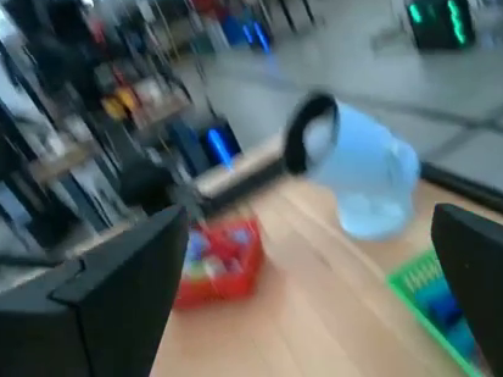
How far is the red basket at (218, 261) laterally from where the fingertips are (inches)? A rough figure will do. 3 to the left
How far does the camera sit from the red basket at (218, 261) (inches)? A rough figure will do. 20
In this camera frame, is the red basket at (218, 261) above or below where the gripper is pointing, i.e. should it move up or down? down
